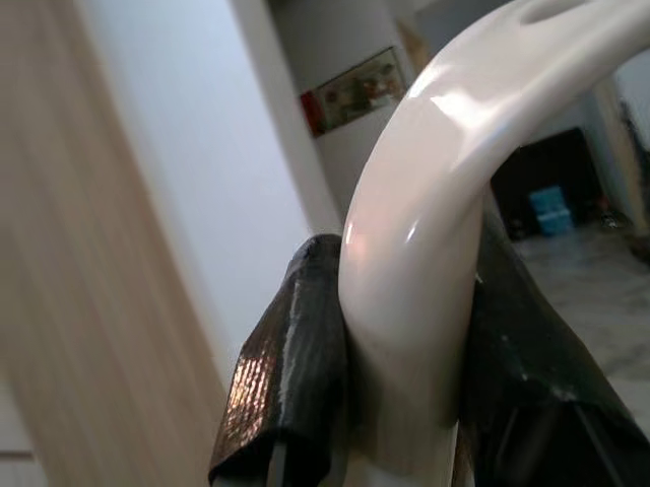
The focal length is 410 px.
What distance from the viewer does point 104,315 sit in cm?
87.3

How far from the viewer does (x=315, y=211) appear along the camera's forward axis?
0.95 metres

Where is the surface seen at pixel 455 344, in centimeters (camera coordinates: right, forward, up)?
(1.9, 6.1, -1.7)

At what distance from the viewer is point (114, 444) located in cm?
83.4

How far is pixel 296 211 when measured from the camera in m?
0.92

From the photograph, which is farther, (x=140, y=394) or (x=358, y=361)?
(x=140, y=394)

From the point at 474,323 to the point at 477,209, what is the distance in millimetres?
17

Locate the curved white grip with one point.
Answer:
(438, 152)

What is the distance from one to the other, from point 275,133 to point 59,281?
55.0 cm

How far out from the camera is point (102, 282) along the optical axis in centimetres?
88.4

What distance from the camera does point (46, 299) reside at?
2.635 feet

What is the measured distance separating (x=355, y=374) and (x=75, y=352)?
94.1 centimetres

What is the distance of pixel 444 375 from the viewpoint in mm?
63

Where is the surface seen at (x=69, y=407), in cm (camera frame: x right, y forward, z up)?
(-51.0, 79.8, -34.4)

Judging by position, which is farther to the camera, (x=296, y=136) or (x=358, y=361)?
(x=296, y=136)

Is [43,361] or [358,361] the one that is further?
[43,361]

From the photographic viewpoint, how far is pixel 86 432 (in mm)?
808
